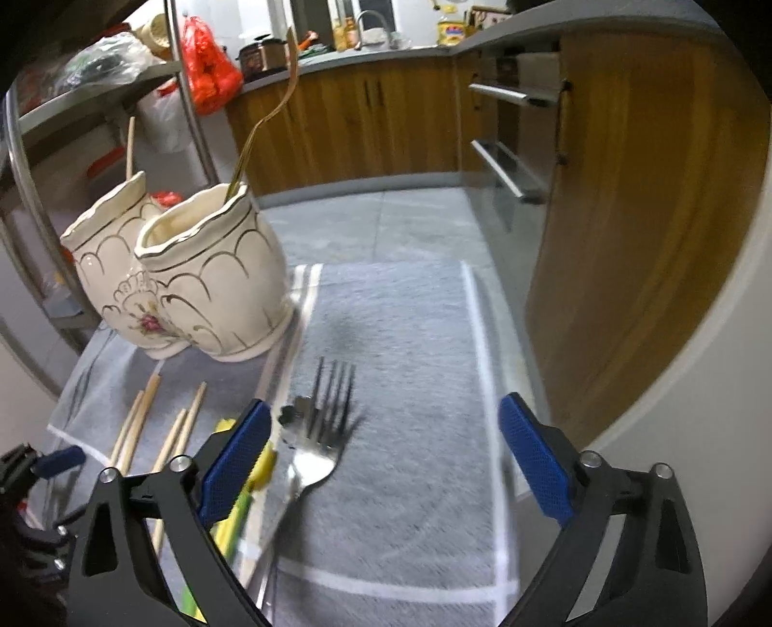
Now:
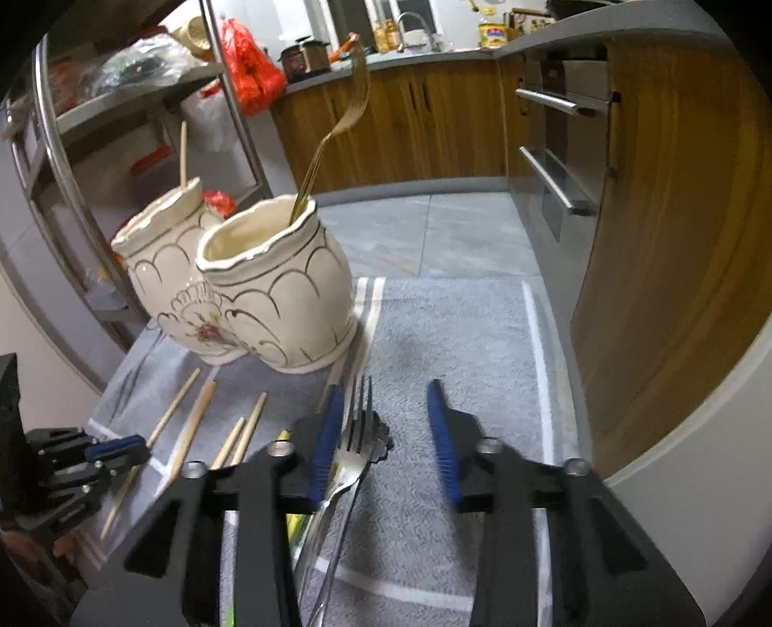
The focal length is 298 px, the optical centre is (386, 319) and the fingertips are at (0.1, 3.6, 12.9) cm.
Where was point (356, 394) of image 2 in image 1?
[291, 379]
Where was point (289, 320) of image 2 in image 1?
[220, 304]
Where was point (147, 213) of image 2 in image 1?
[94, 206]
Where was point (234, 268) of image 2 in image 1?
[166, 252]
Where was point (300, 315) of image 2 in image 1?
[230, 297]
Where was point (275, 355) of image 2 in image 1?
[210, 342]
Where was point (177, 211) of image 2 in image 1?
[120, 201]
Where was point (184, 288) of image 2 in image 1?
[125, 278]
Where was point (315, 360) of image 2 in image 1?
[251, 346]
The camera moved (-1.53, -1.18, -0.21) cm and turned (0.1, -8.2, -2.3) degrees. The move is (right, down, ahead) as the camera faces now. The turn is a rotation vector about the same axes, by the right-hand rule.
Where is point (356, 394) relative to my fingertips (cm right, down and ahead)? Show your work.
Match in image 1: (291, 379)
Lens distortion: too large to triangulate
Depth by eye ≈ 17.9 cm
Right of the camera = (x - centre x) × depth / focal length = (356 - 386) × 17.9 / 298 = -1.8 cm
Down from the camera = (y - centre y) × depth / focal length = (394 - 319) × 17.9 / 298 = 4.5 cm
From the fingertips = (right, down, depth) - fingertips = (-1.8, 4.5, 17.9) - (0.1, 3.6, 12.9) = (-1.9, 0.9, 5.0) cm
Is that point where the fingertips would close? no
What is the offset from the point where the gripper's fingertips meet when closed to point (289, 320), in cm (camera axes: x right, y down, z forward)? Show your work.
Match in image 1: (220, 304)
Lens distortion: too large to triangulate
Depth by eye ≈ 15.5 cm
Right of the camera ≈ -5.2 cm
Down from the camera ≈ 0.1 cm
From the fingertips = (right, down, depth) - fingertips = (-5.2, 0.1, 15.5) - (0.1, 3.6, 12.9) = (-5.3, -3.5, 2.6) cm
Is that point where the fingertips would close? no
